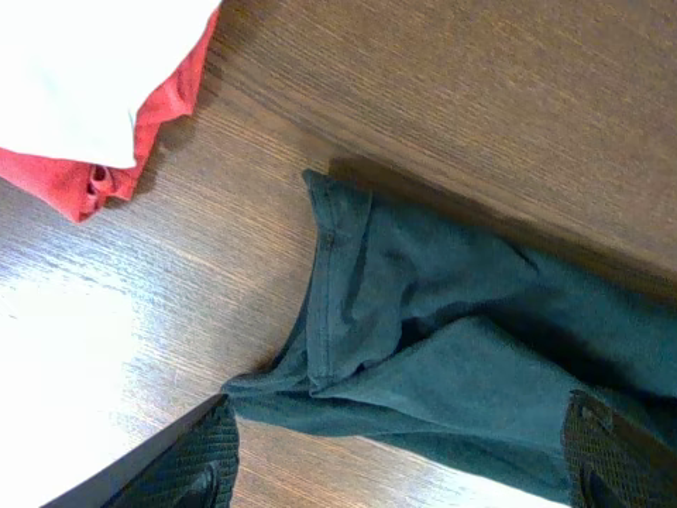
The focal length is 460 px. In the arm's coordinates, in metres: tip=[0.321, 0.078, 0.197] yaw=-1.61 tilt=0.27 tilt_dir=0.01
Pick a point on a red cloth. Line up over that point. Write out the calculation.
Red cloth: pixel (74, 185)
Spot straight below the gripper: (406, 252)
Error right in the image: about -0.194 m
Error up in the image: about 0.040 m
Image right, in the arm's axes = (cos(yaw), sin(yaw)) = (cos(-1.61), sin(-1.61)) = (-0.039, -0.999)
Image up, in the arm's axes = (-sin(yaw), cos(yaw)) = (0.999, -0.039)
Move = error right * image right + error up * image up = -0.194 * (-0.039, -0.999) + 0.040 * (0.999, -0.039) = (0.048, 0.192) m
Target = tip + move = (0.321, 0.078) + (0.048, 0.192) = (0.369, 0.270) m
Distance to move = sqrt(0.048^2 + 0.192^2) = 0.198 m
Lined up already (within 0.02 m)? 0.198 >= 0.02, so no
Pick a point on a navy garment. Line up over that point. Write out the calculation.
Navy garment: pixel (456, 329)
Spot straight below the gripper: (406, 252)
Error right in the image: about 0.032 m
Error up in the image: about -0.048 m
Image right, in the arm's axes = (cos(yaw), sin(yaw)) = (cos(-1.61), sin(-1.61)) = (-0.039, -0.999)
Image up, in the arm's axes = (-sin(yaw), cos(yaw)) = (0.999, -0.039)
Move = error right * image right + error up * image up = 0.032 * (-0.039, -0.999) + (-0.048) * (0.999, -0.039) = (-0.049, -0.030) m
Target = tip + move = (0.321, 0.078) + (-0.049, -0.030) = (0.272, 0.048) m
Distance to move = sqrt((-0.049)^2 + (-0.030)^2) = 0.057 m
Lined up already (within 0.02 m)? 0.057 >= 0.02, so no
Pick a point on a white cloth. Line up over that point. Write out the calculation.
White cloth: pixel (61, 62)
Spot straight below the gripper: (406, 252)
Error right in the image: about -0.177 m
Error up in the image: about 0.103 m
Image right, in the arm's axes = (cos(yaw), sin(yaw)) = (cos(-1.61), sin(-1.61)) = (-0.039, -0.999)
Image up, in the arm's axes = (-sin(yaw), cos(yaw)) = (0.999, -0.039)
Move = error right * image right + error up * image up = -0.177 * (-0.039, -0.999) + 0.103 * (0.999, -0.039) = (0.110, 0.173) m
Target = tip + move = (0.321, 0.078) + (0.110, 0.173) = (0.431, 0.251) m
Distance to move = sqrt(0.110^2 + 0.173^2) = 0.205 m
Lined up already (within 0.02 m)? 0.205 >= 0.02, so no
